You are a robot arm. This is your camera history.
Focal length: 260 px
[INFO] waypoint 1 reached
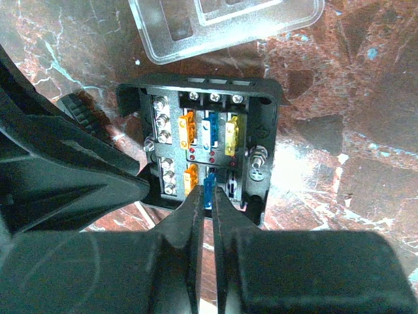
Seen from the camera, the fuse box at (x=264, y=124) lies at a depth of 14.2 centimetres.
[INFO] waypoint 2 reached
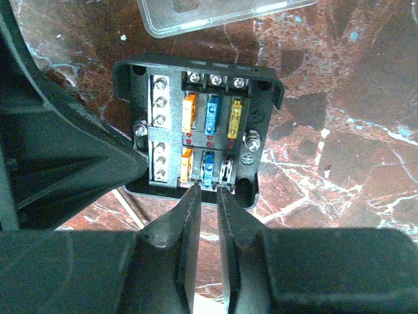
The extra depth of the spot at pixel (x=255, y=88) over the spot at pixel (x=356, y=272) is 11.3 centimetres.
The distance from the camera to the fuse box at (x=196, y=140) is 15.3 centimetres.
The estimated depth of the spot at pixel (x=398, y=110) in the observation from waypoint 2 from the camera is 15.8 centimetres.
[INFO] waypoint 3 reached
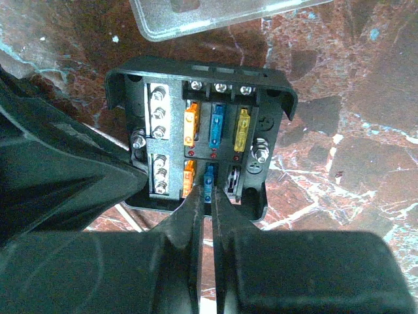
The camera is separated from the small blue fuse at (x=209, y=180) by 14.4 centimetres.
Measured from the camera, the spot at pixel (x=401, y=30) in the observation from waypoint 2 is 13.7 centimetres away.
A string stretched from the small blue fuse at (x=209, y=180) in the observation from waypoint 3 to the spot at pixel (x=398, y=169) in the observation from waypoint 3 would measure 12.5 centimetres.
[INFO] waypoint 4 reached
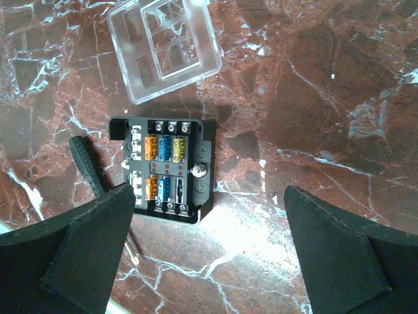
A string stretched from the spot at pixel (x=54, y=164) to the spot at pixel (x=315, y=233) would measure 29.1 centimetres.
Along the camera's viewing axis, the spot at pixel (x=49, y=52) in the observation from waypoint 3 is 14.1 centimetres out.
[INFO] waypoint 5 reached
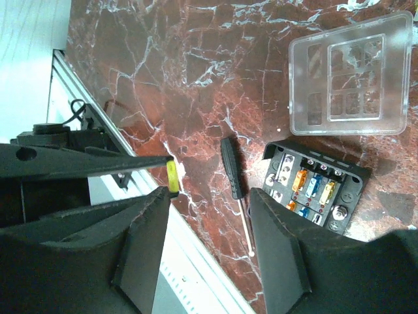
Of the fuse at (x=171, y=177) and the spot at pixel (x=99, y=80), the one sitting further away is the spot at pixel (x=99, y=80).
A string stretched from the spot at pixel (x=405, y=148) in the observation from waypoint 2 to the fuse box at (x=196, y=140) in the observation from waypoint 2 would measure 14.0 centimetres.
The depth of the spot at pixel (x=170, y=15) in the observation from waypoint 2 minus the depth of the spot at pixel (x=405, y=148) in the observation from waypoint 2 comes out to -4.5 centimetres.
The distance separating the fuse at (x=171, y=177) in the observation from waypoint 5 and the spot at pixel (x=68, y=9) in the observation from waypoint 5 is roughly 61.2 centimetres.
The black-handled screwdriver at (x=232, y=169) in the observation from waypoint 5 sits 29.8 centimetres from the camera.
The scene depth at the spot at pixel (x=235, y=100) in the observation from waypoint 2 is 13.9 centimetres.
